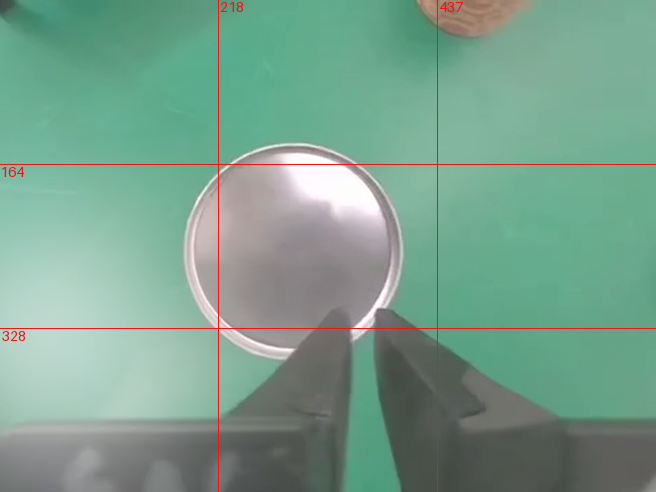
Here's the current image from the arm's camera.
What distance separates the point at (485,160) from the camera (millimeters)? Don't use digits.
two hundred forty millimetres
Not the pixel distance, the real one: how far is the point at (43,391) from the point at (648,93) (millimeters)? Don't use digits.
three hundred sixty-four millimetres
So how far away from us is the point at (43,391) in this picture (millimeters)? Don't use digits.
two hundred twenty-two millimetres
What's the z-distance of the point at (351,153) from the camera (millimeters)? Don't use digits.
two hundred thirty millimetres
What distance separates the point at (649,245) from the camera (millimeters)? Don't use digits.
two hundred sixty millimetres
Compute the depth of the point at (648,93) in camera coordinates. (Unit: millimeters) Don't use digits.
two hundred forty-nine millimetres
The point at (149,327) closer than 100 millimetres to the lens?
no
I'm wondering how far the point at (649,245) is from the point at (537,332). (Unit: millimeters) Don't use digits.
eighty-four millimetres
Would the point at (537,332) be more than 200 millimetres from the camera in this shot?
yes
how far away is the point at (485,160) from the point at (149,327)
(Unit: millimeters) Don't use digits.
one hundred ninety-eight millimetres
